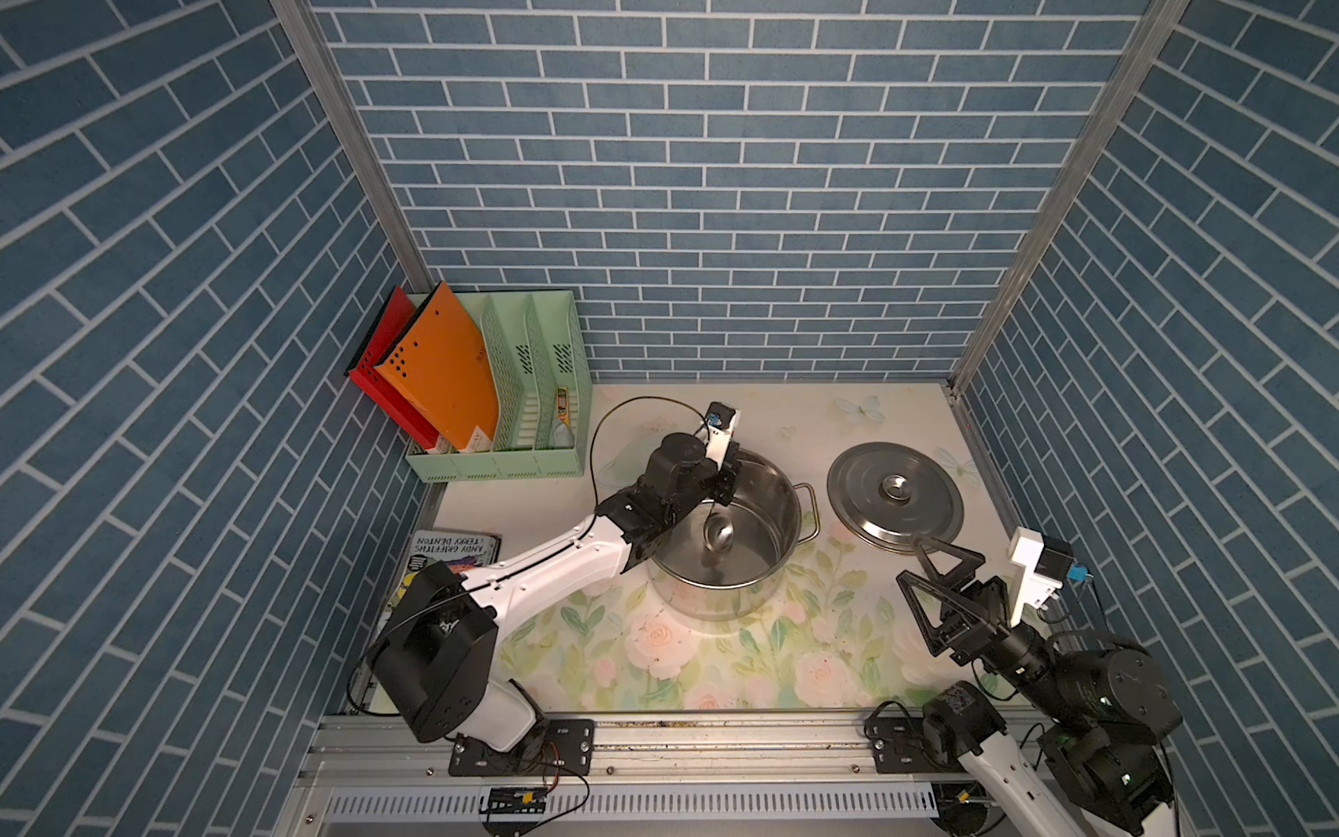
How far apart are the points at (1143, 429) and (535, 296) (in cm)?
105.1
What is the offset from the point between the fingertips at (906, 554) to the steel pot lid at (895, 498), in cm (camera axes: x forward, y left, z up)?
45.4, -16.4, -0.3
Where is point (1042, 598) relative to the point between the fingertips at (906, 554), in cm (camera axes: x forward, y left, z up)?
-5.3, -11.2, -3.1
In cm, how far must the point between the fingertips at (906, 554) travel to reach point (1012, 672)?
14.2
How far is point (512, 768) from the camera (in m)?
0.67
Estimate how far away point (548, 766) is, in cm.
72.9
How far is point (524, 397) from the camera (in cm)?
119.3
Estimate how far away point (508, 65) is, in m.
0.77
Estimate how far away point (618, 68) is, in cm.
77.0
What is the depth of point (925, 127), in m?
0.83
